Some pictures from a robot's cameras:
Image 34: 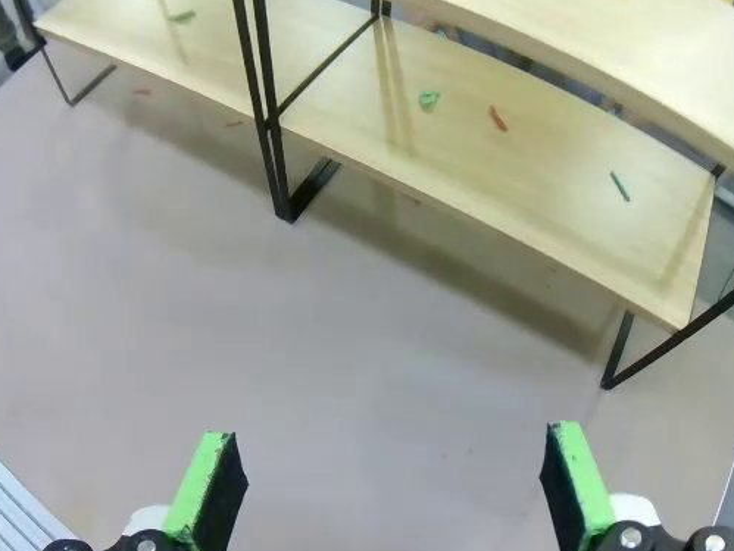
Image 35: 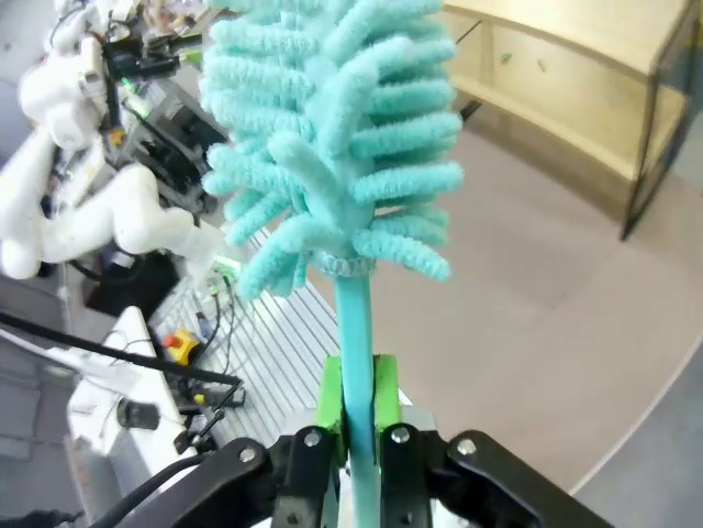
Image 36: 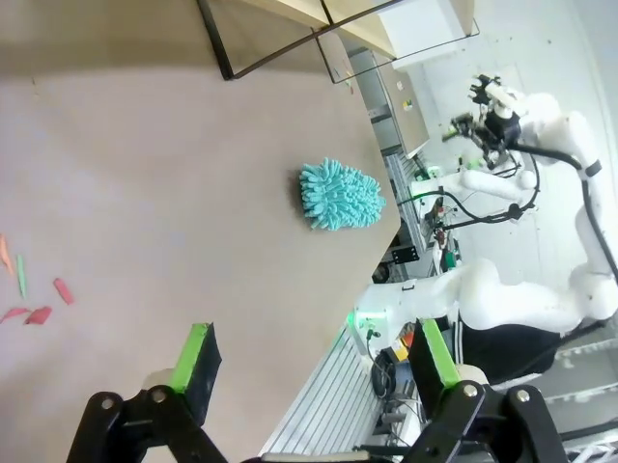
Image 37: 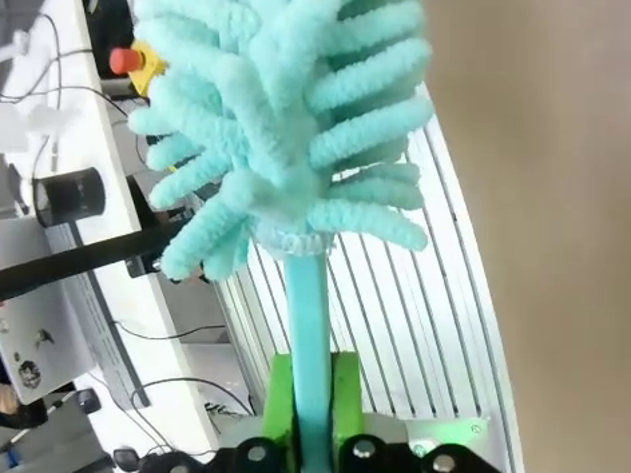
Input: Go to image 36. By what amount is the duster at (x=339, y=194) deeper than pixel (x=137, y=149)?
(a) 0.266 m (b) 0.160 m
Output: a
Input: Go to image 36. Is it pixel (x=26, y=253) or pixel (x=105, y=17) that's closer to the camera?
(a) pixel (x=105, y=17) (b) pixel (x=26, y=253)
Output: b
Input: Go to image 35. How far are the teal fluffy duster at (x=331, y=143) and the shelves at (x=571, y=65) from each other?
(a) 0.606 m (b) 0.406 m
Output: a
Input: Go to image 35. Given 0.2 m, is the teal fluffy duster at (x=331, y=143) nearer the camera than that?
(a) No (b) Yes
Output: b
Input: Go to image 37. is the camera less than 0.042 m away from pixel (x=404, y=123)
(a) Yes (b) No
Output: b
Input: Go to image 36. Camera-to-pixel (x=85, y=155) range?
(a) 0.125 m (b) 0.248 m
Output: b
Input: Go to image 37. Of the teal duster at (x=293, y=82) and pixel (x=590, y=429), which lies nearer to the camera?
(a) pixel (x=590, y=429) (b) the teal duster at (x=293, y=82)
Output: b
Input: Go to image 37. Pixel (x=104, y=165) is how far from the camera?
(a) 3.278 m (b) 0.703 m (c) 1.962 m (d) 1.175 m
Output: b
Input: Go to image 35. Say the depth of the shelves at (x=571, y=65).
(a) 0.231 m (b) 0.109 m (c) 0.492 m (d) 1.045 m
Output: c
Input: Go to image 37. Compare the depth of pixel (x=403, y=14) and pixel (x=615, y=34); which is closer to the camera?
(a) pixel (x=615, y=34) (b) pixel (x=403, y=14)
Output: b
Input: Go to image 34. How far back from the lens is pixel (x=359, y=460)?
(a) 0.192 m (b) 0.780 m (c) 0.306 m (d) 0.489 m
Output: d
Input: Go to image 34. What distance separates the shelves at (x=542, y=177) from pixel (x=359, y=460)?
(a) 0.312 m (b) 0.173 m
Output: a
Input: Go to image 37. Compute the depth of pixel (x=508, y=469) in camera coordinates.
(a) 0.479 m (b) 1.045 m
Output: a
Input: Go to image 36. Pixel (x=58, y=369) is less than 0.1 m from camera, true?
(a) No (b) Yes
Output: a
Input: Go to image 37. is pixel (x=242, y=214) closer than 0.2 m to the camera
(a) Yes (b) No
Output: a
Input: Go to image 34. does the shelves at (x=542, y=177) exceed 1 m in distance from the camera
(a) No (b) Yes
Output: a
